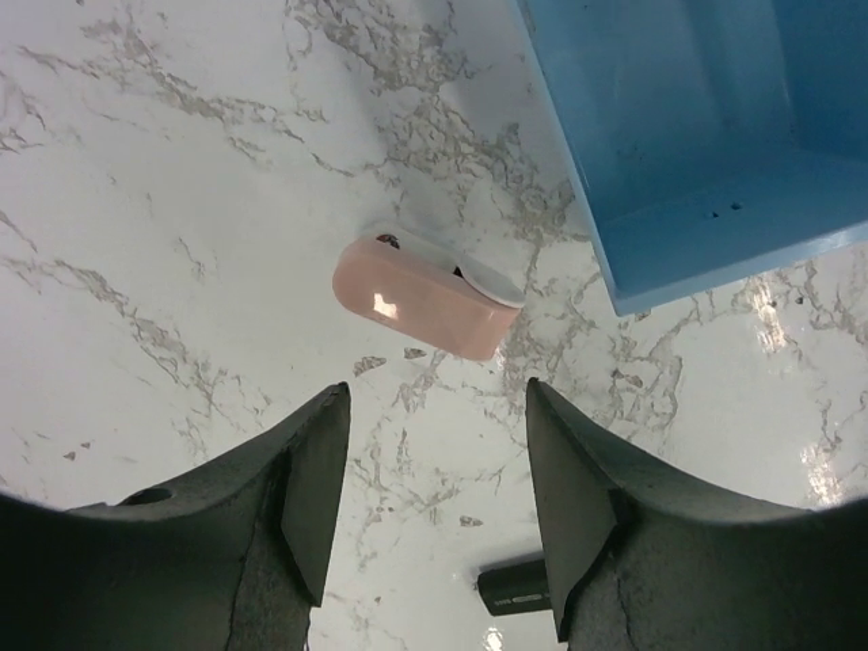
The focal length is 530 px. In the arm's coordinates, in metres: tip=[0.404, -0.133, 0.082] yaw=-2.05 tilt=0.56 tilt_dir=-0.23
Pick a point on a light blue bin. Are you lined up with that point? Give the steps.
Light blue bin: at (712, 115)
Going straight down, the gripper lands at: (453, 346)
Offset right in the image ~ 0.082 m
Offset up in the image ~ 0.076 m
Image right, in the arm's axes = (cos(yaw), sin(yaw)) = (cos(-2.05), sin(-2.05)) = (-0.461, -0.887)
Image up, in the arm's axes = (-sin(yaw), cos(yaw)) = (0.887, -0.461)
Move = offset right * image right + offset up * image up = 0.082 * (-0.461, -0.887) + 0.076 * (0.887, -0.461) = (0.030, -0.108) m
Target = tip + move = (0.404, -0.133) + (0.030, -0.108) = (0.434, -0.241) m
Distance to move = sqrt(0.030**2 + (-0.108)**2) = 0.112 m
Lined up (within 0.02 m)? 0.112 >= 0.02, so no
